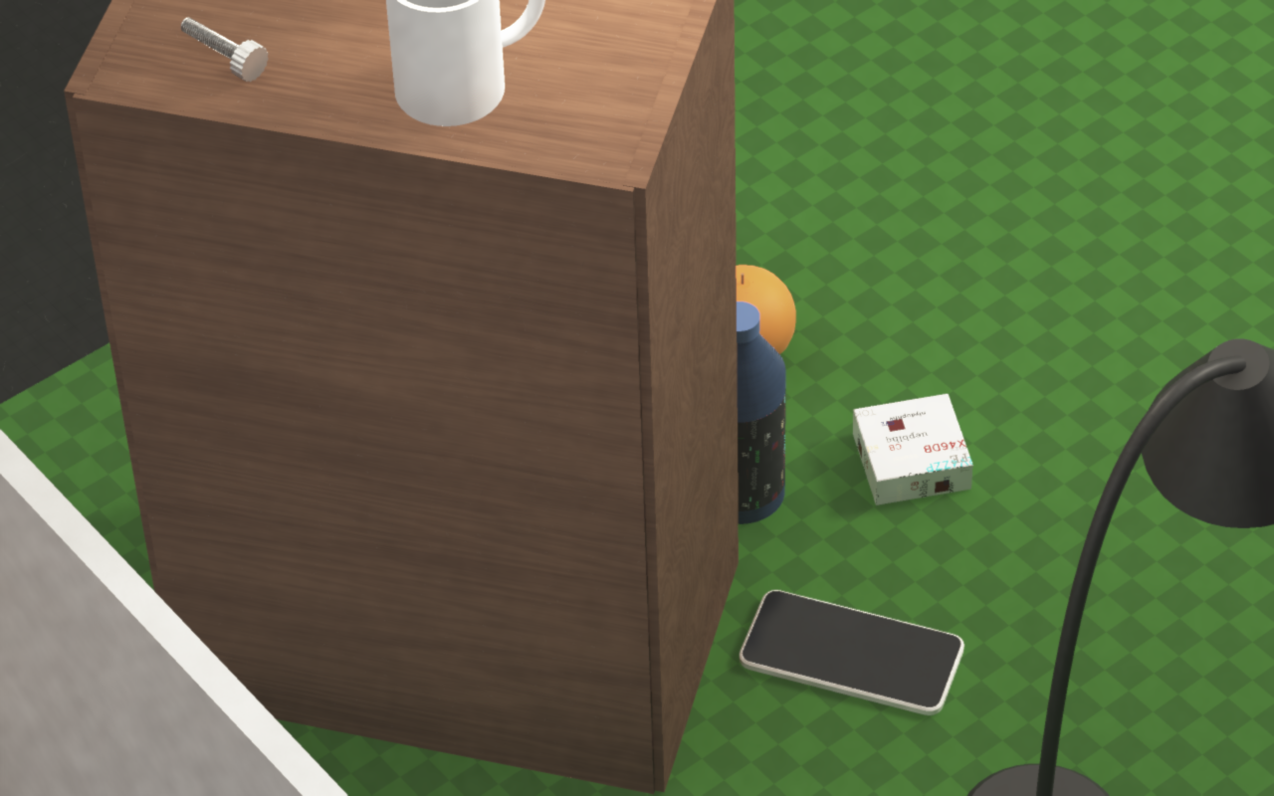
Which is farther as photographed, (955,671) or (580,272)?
(955,671)

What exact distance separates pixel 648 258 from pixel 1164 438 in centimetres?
41.8

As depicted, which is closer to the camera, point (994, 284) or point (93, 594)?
point (93, 594)

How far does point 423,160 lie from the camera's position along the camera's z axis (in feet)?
7.713

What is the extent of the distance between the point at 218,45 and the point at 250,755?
1.459ft

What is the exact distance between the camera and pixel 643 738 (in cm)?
272.0

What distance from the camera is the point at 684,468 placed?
2616 millimetres

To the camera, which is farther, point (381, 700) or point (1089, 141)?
point (1089, 141)

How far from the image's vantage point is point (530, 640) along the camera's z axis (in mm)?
2671

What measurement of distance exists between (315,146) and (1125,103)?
3.486ft

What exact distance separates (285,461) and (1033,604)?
1.993 feet

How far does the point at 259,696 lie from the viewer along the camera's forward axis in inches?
110.37

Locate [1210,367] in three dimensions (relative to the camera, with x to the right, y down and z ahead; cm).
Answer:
(36.9, -2.0, 249.5)

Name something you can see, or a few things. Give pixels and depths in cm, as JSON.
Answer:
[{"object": "bolt", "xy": [240, 56], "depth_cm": 238.1}, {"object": "box", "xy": [912, 449], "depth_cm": 294.3}]

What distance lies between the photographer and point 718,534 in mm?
2797

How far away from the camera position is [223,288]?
2.485 meters

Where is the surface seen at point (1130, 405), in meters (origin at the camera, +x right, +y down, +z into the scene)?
(0.382, 0.006, 3.007)

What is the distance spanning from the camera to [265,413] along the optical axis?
101.05 inches
